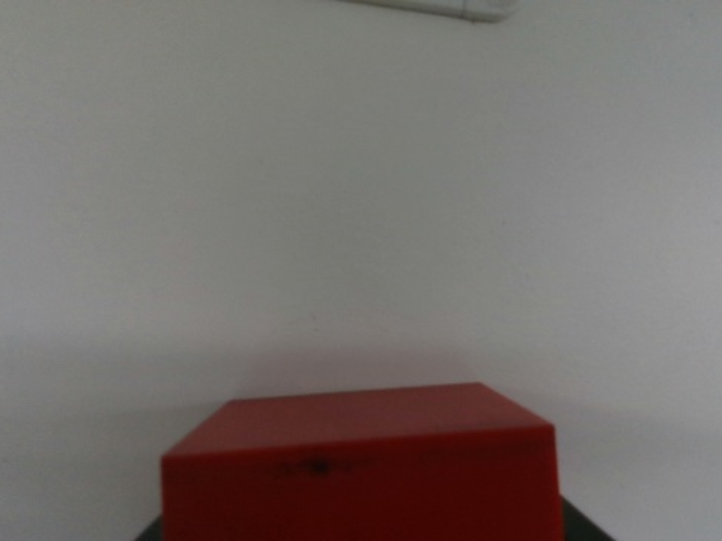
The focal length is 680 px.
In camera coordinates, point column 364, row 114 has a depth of 151 mm.
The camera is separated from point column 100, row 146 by 154 mm.
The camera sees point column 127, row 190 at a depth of 153 mm.
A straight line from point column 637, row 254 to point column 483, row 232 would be 35 mm long.
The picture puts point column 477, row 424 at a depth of 107 mm.
